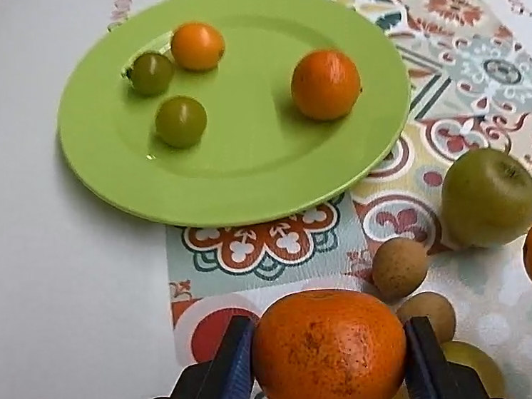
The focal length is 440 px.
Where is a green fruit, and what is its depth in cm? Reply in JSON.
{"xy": [490, 200], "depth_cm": 19.2}
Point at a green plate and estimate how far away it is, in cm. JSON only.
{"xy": [264, 161], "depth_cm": 23.4}
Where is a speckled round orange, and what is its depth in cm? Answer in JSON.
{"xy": [327, 351], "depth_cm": 9.8}
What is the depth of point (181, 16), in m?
0.291
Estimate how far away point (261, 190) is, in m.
0.213
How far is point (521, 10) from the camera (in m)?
0.375
